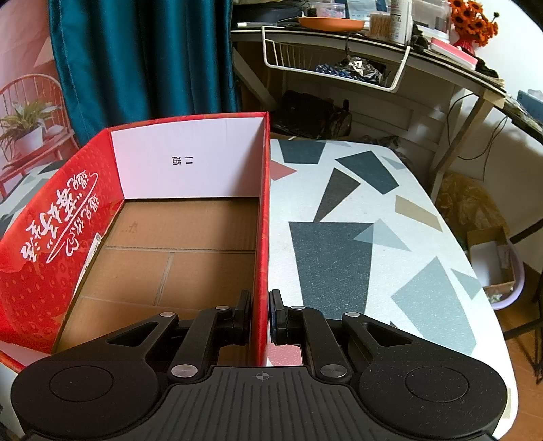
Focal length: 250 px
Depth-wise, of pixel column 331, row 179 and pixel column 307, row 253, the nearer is pixel column 307, row 253.
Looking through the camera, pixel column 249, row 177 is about 33 cm away.
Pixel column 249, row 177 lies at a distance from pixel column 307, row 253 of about 13 cm.
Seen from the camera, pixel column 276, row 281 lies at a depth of 27 cm.
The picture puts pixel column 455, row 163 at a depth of 76 cm.
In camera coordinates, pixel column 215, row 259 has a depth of 29 cm.
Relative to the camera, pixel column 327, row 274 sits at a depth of 28 cm.
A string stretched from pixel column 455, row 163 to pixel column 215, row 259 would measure 102 cm.
